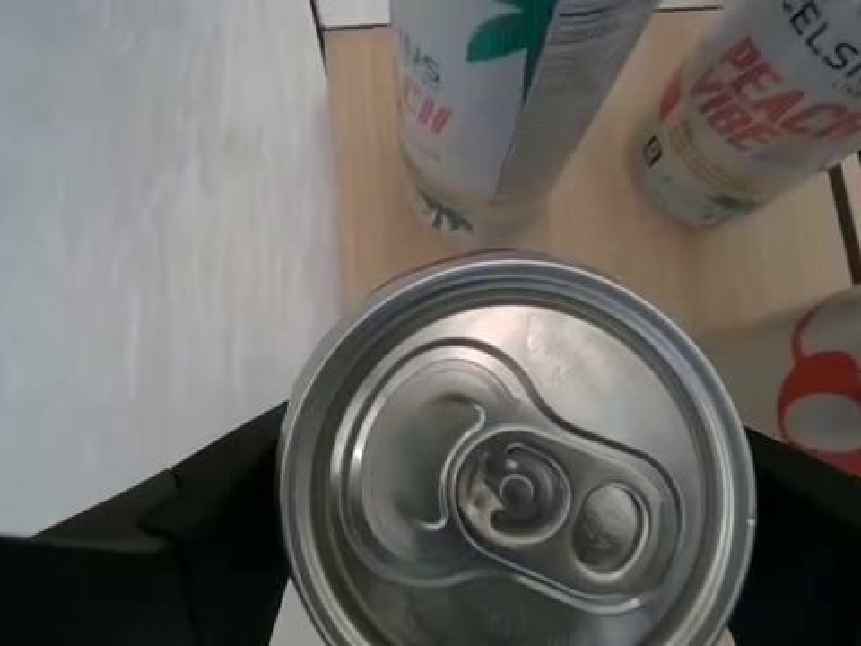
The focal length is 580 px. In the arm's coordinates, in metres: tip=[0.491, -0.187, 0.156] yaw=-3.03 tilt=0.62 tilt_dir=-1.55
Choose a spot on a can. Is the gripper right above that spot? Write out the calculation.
Can: pixel (515, 471)
Spot straight below the gripper: (498, 424)
Error right in the image ≈ -0.003 m
Error up in the image ≈ -0.009 m
Image right, in the arm's axes = (cos(yaw), sin(yaw)) = (cos(-3.03), sin(-3.03)) = (-0.994, -0.111)
Image up, in the arm's axes = (-sin(yaw), cos(yaw)) = (0.111, -0.994)
Move = error right × image right + error up × image up = -0.003 × (-0.994, -0.111) + (-0.009) × (0.111, -0.994) = (0.002, 0.009) m
Target = tip + move = (0.491, -0.187) + (0.002, 0.009) = (0.493, -0.178) m
Length of the move = √(0.002² + 0.009²) = 0.009 m
Lined up (within 0.02 m)? 0.009 < 0.02, so yes
